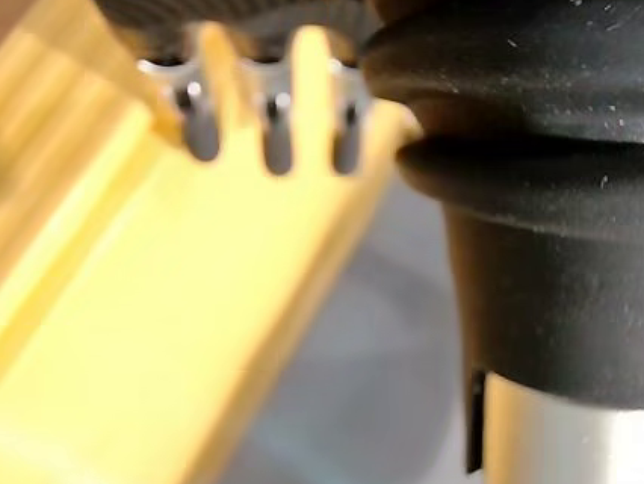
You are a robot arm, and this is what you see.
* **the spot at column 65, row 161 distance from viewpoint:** 5.1 in
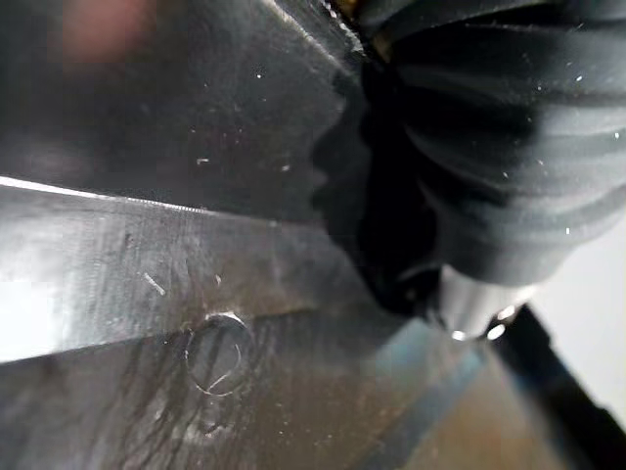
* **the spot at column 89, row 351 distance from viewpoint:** 2.1 in
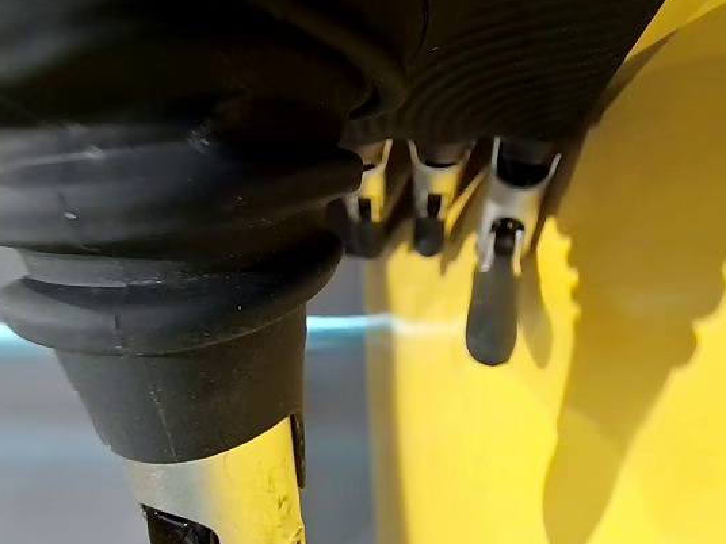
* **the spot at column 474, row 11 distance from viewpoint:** 2.8 in
